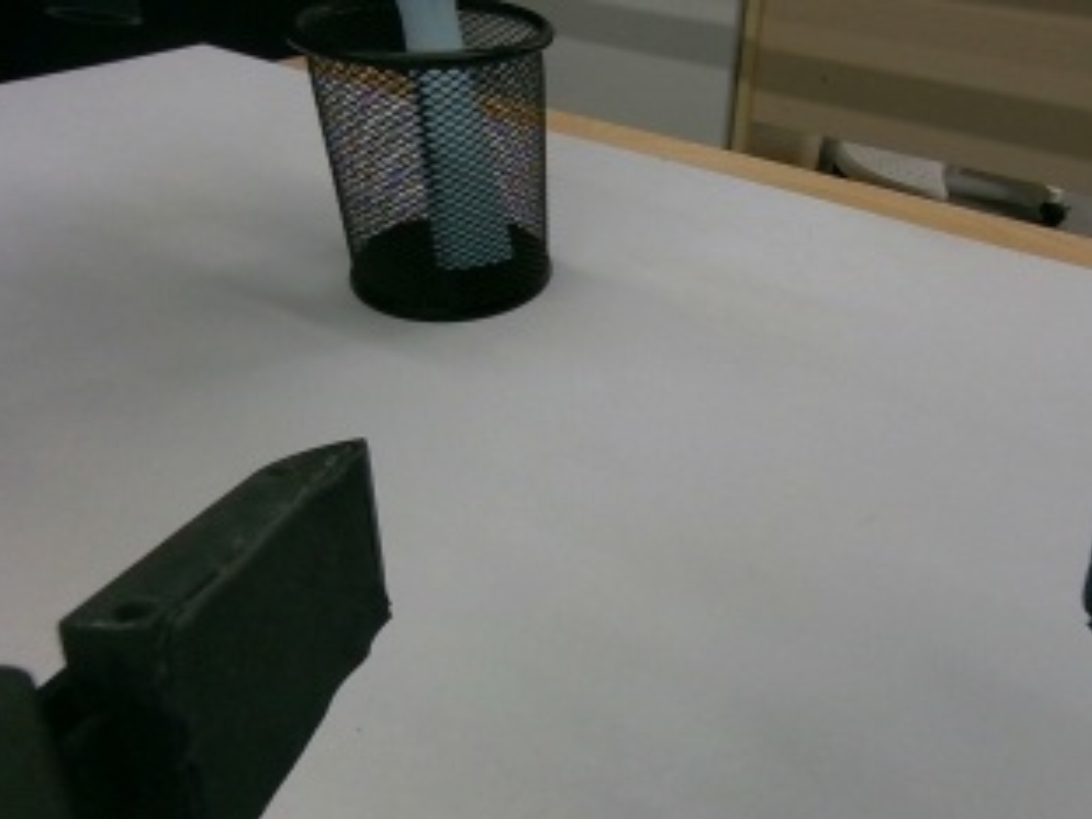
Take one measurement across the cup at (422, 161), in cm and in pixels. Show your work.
True size ≈ 7.5 cm
Edges: (330, 161), (544, 161)
Size in the image = 544 − 330 = 214 px
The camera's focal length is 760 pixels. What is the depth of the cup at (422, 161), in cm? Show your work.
Depth = focal length × true size ÷ size in the image = 760 × 7.5 ÷ 214 = 26.6 cm
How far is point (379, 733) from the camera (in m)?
0.17
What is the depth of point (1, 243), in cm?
32.3
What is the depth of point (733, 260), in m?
0.35
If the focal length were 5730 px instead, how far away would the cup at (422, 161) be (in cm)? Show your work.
Depth = focal length × true size ÷ size in the image = 5730 × 7.5 ÷ 214 = 200.8 cm
